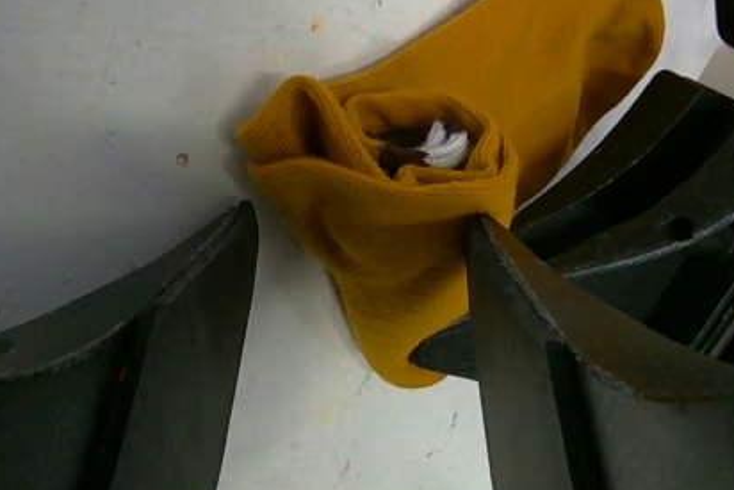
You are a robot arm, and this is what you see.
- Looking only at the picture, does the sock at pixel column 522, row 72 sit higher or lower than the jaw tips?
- Higher.
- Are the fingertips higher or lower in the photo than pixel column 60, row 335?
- Higher.
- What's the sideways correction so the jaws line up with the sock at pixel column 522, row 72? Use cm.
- 4.7 cm right.
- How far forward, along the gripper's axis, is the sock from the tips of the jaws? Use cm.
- 7.4 cm.
